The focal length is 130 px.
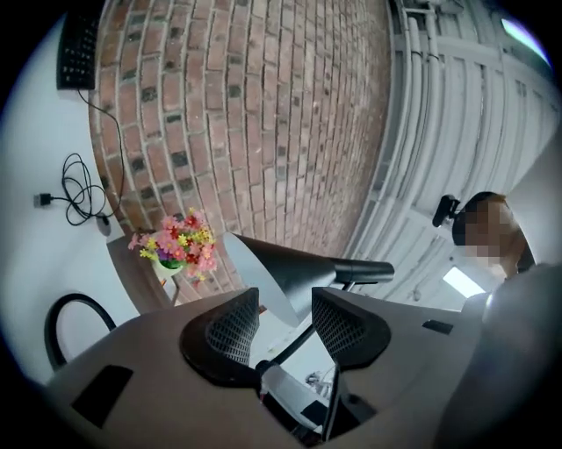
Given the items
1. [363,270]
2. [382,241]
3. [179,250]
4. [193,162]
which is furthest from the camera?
[382,241]

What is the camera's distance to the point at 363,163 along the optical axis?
931mm

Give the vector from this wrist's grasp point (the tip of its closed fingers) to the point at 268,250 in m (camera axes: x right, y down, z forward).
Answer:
(-0.025, -0.028, 0.020)

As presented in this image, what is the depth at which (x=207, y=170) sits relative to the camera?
0.351 metres

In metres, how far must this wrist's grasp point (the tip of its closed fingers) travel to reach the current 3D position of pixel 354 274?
0.132

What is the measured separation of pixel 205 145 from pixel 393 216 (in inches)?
64.59

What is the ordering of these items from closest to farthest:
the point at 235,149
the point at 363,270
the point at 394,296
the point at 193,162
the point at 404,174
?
the point at 363,270, the point at 193,162, the point at 235,149, the point at 404,174, the point at 394,296

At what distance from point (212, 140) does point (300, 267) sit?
40.8 centimetres

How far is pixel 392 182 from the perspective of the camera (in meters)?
1.072

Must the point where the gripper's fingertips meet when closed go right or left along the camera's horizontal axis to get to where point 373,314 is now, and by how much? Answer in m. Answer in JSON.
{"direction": "right", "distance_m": 0.032}

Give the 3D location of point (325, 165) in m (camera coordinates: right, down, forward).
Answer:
(0.217, -0.322, 0.667)

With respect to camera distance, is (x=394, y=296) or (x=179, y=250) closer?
(x=179, y=250)

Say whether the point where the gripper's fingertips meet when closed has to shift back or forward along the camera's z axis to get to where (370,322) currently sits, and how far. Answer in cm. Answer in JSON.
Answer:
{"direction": "back", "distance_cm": 6.5}

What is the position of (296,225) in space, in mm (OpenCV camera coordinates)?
(65, 6, 765)

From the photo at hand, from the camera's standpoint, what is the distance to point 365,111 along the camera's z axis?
647 mm

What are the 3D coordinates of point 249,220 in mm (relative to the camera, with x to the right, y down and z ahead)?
(-148, -18, 545)

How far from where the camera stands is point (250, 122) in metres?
0.351

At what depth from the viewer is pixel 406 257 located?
56.76 inches

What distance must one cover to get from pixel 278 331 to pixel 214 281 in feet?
2.147

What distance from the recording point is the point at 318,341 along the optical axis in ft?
4.946

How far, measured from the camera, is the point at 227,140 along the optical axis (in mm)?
343

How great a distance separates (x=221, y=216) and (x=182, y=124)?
313 millimetres

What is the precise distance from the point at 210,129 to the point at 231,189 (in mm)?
202

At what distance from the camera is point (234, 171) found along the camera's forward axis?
0.405m

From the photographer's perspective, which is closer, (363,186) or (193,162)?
(193,162)

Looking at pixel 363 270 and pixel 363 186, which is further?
pixel 363 186

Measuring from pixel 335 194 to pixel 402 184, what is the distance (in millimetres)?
819
